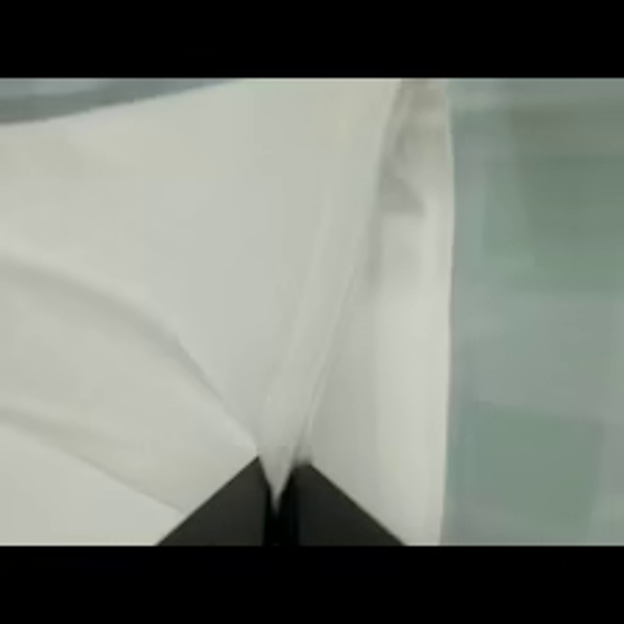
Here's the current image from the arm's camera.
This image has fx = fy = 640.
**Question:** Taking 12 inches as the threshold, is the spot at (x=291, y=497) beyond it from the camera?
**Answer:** No.

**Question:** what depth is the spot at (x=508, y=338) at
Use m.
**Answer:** 0.207

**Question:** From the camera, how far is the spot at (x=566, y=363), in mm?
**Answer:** 200

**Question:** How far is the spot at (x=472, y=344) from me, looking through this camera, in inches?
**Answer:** 8.5

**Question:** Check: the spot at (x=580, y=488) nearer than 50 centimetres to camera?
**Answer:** Yes.

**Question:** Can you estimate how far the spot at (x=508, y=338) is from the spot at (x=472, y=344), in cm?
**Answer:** 1.3

